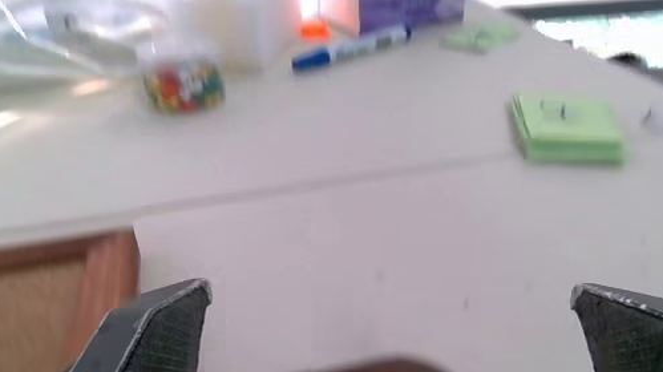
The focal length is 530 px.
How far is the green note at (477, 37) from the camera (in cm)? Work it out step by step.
Actual span ≈ 7.3 cm
Edge pixels: (443, 37), (517, 37)
Apparent span = 517 - 443 = 74 px
Depth = focal length × actual span / apparent span = 530 × 7.3 / 74 = 52.3 cm
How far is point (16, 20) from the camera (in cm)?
40.9
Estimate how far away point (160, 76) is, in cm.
37.4
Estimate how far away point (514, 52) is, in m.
0.477
